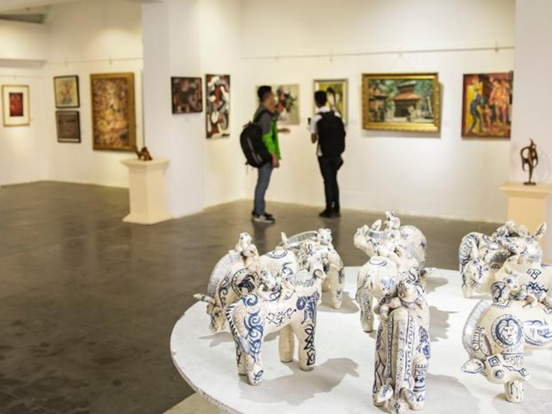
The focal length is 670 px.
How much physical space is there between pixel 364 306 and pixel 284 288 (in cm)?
51

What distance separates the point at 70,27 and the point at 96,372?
11038 millimetres

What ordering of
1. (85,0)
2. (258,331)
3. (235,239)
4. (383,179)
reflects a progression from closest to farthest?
(258,331)
(235,239)
(383,179)
(85,0)

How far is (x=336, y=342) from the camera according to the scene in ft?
8.85

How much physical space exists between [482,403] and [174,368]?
287cm

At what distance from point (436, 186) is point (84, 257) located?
17.6ft

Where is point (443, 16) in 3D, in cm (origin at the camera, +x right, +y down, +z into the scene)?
(245, -279, 981)

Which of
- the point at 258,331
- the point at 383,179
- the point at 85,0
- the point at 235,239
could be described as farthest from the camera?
the point at 85,0

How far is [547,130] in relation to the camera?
285 inches

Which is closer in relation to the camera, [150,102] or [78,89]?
[150,102]

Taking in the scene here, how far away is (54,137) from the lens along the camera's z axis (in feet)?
48.3

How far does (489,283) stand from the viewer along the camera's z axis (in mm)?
3037

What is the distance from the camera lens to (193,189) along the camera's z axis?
34.9 feet

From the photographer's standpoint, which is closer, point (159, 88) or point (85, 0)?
point (159, 88)

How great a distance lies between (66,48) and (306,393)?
13.3m

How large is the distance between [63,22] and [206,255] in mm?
8540

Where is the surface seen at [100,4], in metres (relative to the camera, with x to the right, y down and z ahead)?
(-3.48, -4.02, 13.38)

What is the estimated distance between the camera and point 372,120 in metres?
10.6

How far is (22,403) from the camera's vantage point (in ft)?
13.5

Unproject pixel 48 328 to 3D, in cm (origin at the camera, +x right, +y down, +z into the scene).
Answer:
(-185, 99, 546)

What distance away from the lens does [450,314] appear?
9.74 ft

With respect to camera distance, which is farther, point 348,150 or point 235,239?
point 348,150

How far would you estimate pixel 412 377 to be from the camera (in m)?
2.11
